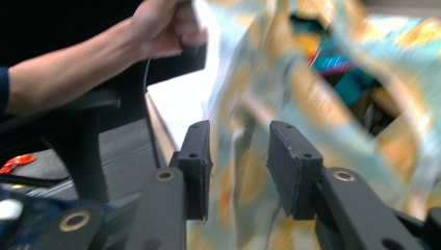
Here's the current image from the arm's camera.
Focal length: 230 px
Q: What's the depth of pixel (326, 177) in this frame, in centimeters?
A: Roughly 7.2 centimeters from the viewpoint.
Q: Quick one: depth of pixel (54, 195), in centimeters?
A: About 132.3 centimeters from the camera.
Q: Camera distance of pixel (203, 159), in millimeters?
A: Estimated at 77 millimeters.
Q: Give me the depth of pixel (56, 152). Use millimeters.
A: That's 463 millimeters.
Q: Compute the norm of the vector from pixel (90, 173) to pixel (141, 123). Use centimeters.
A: Close to 135.8 centimeters.
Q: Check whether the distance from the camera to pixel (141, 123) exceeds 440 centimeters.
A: No.
